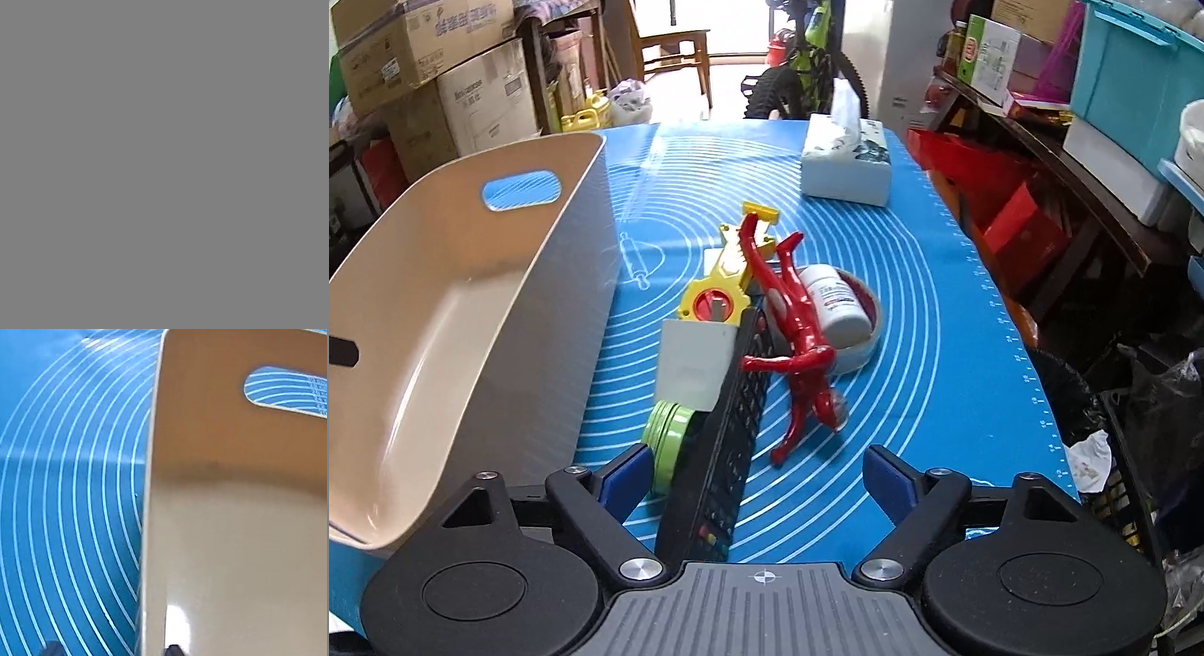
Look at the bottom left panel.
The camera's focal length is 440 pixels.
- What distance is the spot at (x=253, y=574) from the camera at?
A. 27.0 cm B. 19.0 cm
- A. 27.0 cm
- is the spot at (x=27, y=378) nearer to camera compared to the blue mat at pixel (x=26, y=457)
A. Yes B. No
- B. No
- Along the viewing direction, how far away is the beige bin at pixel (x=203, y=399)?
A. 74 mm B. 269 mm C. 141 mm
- B. 269 mm
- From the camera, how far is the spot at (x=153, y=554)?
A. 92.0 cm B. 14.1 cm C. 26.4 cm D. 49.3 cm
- C. 26.4 cm
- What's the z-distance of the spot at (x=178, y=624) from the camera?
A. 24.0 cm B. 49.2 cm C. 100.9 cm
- A. 24.0 cm
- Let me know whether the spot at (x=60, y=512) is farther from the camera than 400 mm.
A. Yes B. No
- B. No
